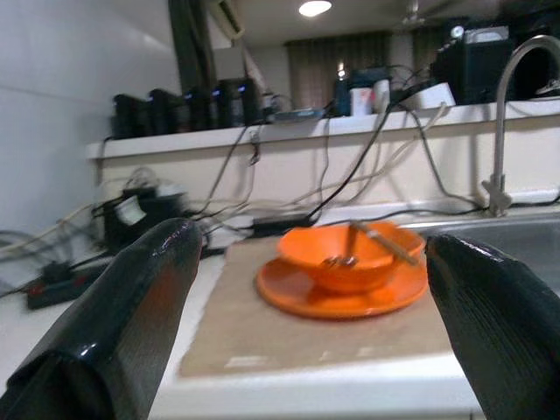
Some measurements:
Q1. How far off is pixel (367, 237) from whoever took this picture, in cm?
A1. 54.1

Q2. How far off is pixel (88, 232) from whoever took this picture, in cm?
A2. 77.6

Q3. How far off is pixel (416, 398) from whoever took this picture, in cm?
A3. 30.7

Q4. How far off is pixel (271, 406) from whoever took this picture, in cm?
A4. 32.3

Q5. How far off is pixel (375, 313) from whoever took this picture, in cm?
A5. 38.2

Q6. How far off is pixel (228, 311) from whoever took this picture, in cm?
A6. 43.6

